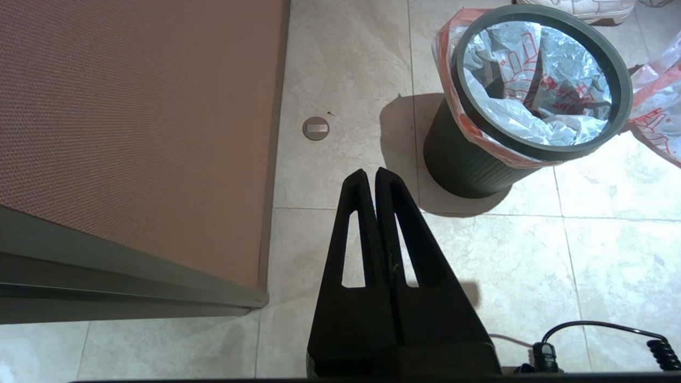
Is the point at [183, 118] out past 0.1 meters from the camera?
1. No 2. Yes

2

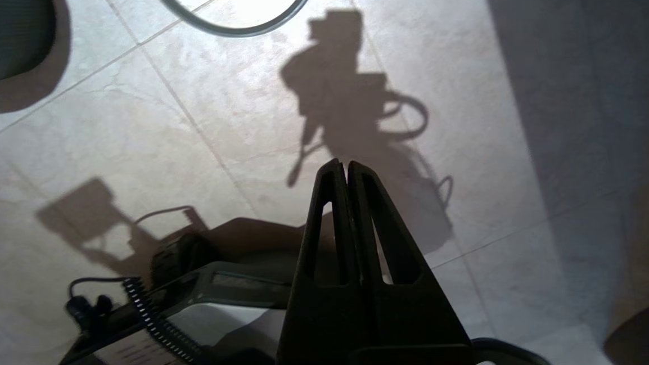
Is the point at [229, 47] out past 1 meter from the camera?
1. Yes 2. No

2

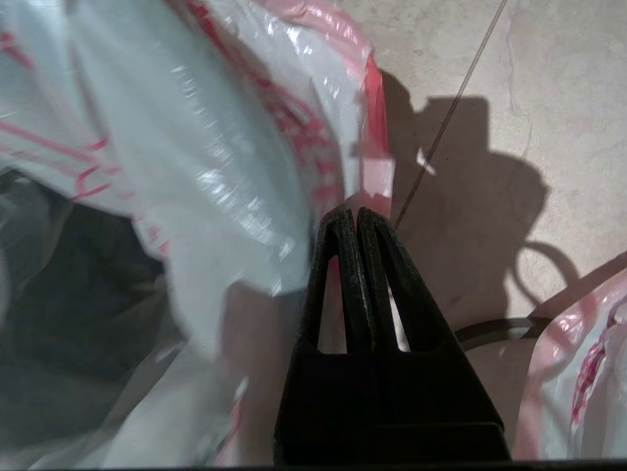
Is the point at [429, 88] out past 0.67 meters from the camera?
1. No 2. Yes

1

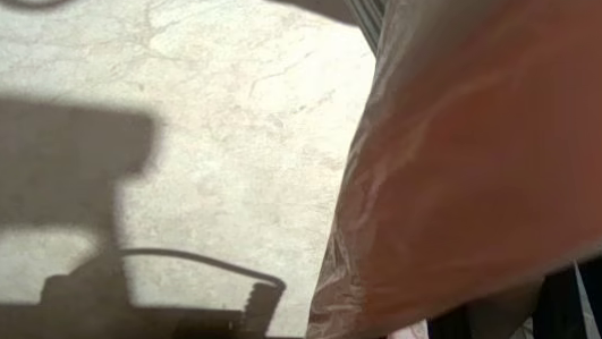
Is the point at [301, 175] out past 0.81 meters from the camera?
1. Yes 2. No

2

